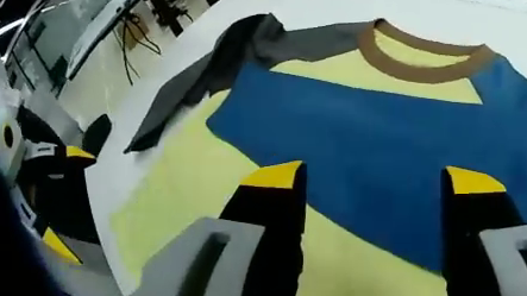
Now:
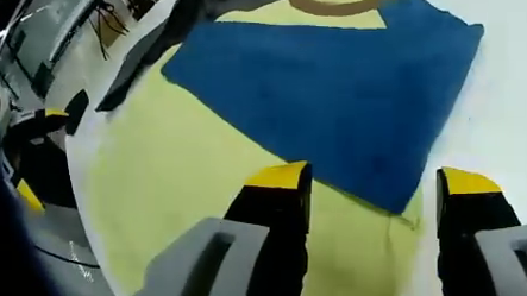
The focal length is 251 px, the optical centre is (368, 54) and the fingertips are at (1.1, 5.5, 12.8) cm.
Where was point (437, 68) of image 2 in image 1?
out of view
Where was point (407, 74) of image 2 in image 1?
[504, 162]
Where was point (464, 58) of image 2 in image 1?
out of view
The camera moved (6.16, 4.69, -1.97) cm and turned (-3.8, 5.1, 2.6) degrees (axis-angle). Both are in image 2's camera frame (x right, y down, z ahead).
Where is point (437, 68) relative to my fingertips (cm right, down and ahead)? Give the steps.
Same point in image 1: out of view, so can't triangulate
Depth: about 18.1 cm
Right of the camera: about 5.1 cm
Down from the camera: about 1.1 cm
From the fingertips = (right, down, depth) - fingertips = (5.1, 1.1, 18.1) - (1.1, 5.5, 12.8) = (4.0, -4.4, 5.3) cm
Between the fingers? no
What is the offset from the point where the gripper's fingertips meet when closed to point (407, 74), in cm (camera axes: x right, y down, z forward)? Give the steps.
Same point in image 1: (504, 162)
Lens distortion: too large to triangulate
Depth: about 18.1 cm
Right of the camera = (x - centre x) * depth / focal length = (407 - 368) * 18.1 / 251 = 2.8 cm
Down from the camera = (y - centre y) * depth / focal length = (74 - 54) * 18.1 / 251 = 1.4 cm
From the fingertips = (right, down, depth) - fingertips = (2.8, 1.4, 18.1) - (1.1, 5.5, 12.8) = (1.7, -4.1, 5.3) cm
Between the fingers? no
